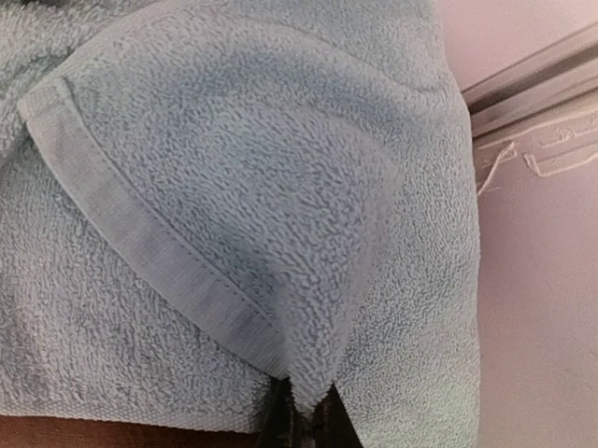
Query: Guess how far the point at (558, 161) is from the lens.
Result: 14.8 centimeters
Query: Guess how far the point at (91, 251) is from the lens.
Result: 7.6 centimeters
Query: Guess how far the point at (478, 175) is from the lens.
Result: 20.2 centimeters
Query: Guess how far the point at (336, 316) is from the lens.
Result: 9.2 centimeters
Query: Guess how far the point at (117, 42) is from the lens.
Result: 7.9 centimeters
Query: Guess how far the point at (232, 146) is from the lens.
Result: 8.9 centimeters
